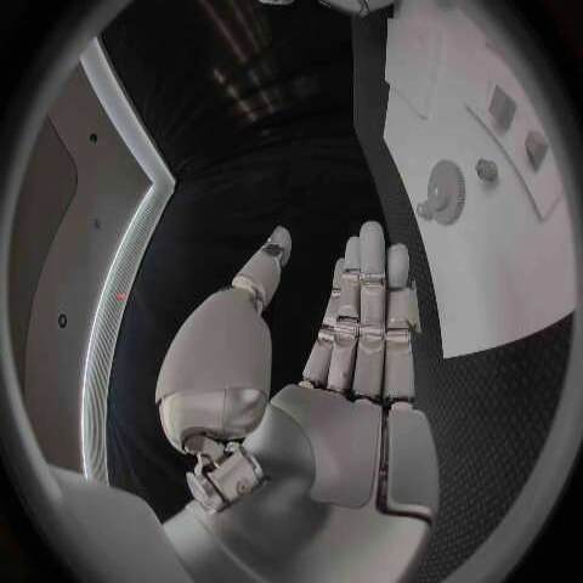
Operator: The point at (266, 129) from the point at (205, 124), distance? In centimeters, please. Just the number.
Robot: 51.4
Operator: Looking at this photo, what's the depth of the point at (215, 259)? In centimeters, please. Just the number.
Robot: 90.2
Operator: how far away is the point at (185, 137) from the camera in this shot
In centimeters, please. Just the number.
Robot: 102.3
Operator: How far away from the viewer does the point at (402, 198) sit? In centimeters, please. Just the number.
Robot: 24.5
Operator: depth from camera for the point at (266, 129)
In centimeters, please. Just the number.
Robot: 105.0
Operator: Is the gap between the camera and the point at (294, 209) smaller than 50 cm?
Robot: No.
